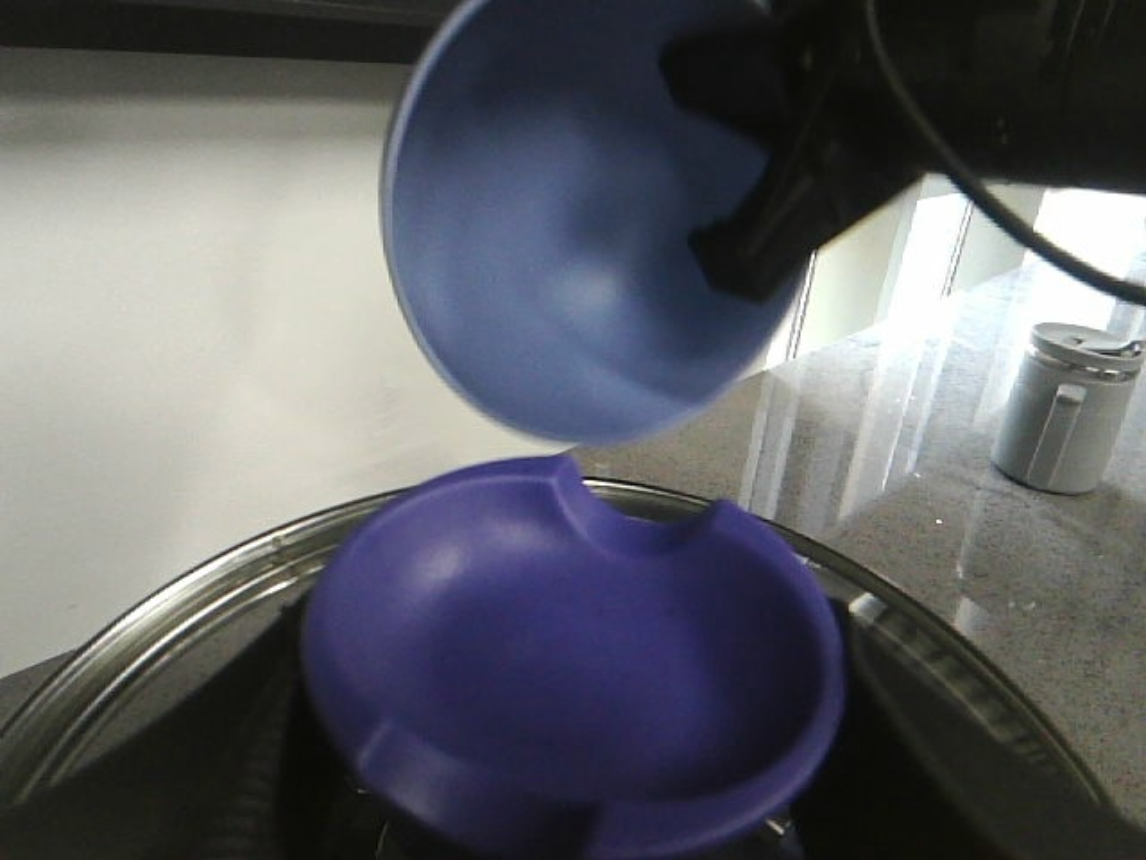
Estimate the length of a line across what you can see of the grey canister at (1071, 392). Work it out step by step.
Actual size ≈ 13.8 cm
Edges: (1040, 487), (1093, 329)
Apparent size = √((1093 - 1040)² + (487 - 329)²) = 167 px
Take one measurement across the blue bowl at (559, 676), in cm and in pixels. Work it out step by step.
Actual size ≈ 5.8 cm
Edges: (305, 658), (842, 658)
Apparent size = 842 - 305 = 537 px
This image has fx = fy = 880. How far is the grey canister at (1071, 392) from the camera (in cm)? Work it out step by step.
Depth = focal length · actual size / apparent size = 880 · 13.8 / 167 = 72.7 cm
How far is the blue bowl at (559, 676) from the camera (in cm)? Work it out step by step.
Depth = focal length · actual size / apparent size = 880 · 5.8 / 537 = 9.5 cm
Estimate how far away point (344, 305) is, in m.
0.500
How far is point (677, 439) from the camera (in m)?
0.753
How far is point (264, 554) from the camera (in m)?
0.169
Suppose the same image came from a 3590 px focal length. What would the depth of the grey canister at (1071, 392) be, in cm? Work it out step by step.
Depth = focal length · actual size / apparent size = 3590 · 13.8 / 167 = 296.7 cm
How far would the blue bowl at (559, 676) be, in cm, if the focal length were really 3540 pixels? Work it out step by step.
Depth = focal length · actual size / apparent size = 3540 · 5.8 / 537 = 38.2 cm
